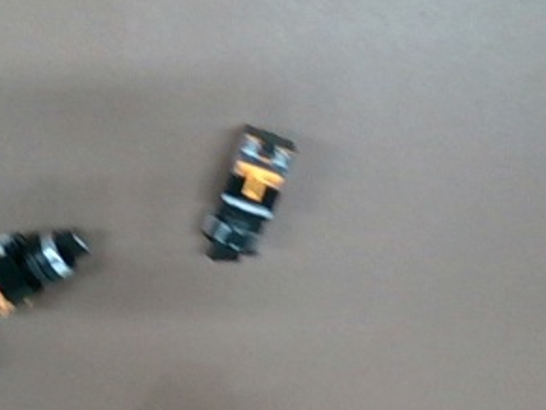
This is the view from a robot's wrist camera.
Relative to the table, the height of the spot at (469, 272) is 0.000 m.
